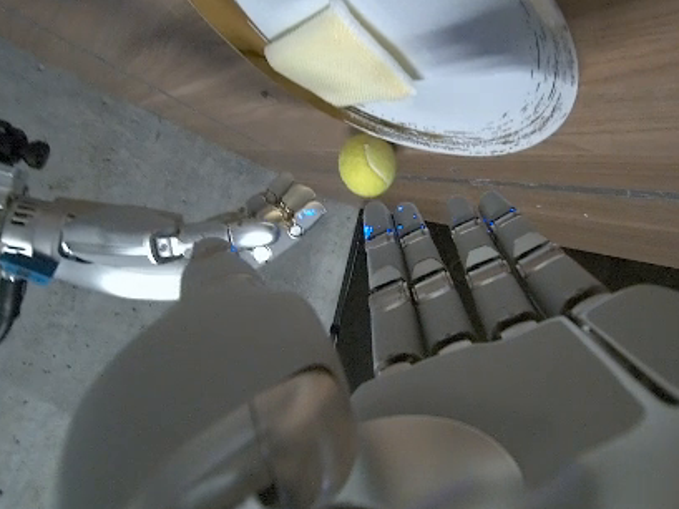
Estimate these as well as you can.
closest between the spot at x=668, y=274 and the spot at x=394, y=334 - the spot at x=394, y=334
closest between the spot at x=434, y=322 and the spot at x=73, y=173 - the spot at x=434, y=322
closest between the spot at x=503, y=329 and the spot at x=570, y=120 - the spot at x=503, y=329
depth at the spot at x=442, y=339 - 3.5 inches
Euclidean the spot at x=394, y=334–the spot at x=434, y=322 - 0.4 inches
